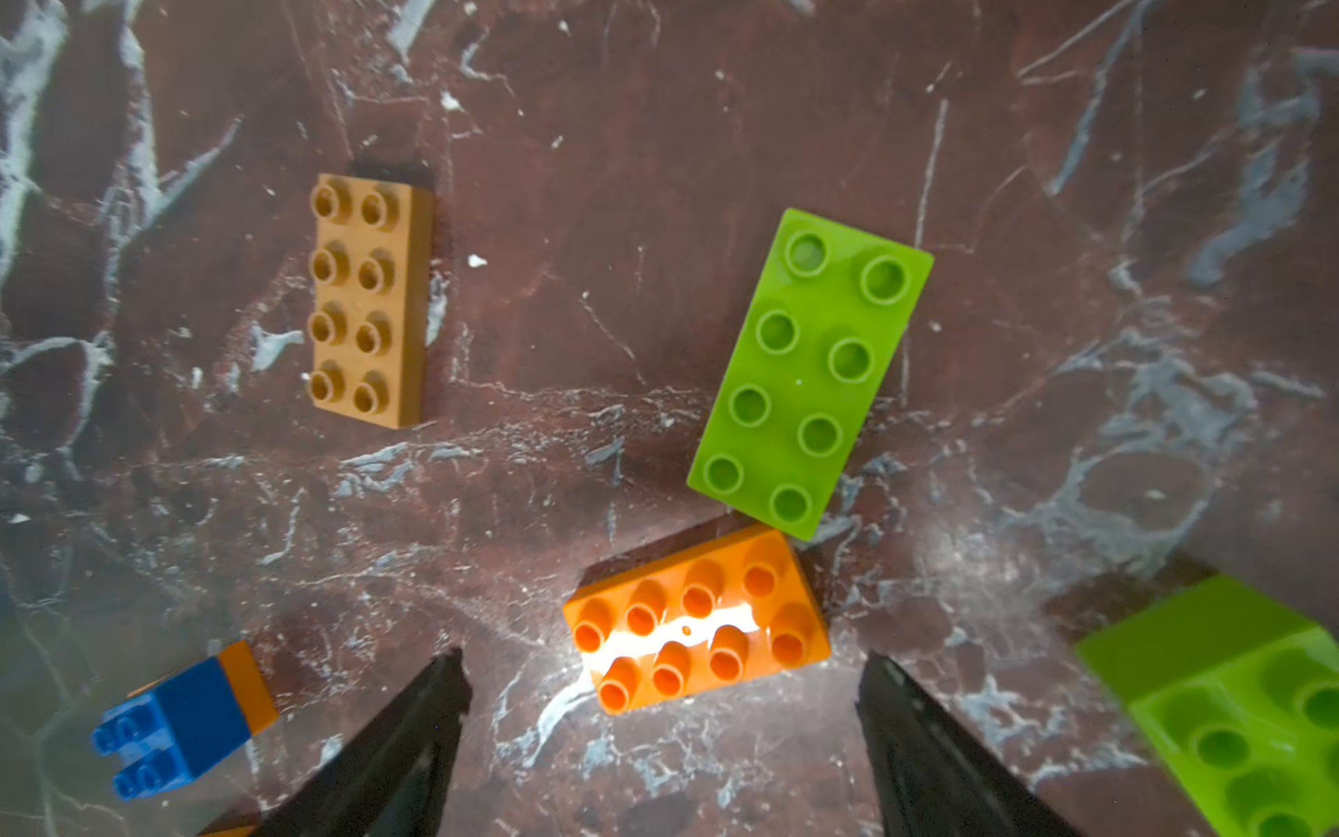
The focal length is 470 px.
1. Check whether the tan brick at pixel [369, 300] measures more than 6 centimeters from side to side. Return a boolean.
false
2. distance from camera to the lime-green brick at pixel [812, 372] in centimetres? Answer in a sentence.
By my estimate, the lime-green brick at pixel [812, 372] is 10.3 centimeters from the camera.
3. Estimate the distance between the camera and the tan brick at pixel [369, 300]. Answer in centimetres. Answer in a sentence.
The tan brick at pixel [369, 300] sits 13.3 centimeters from the camera.
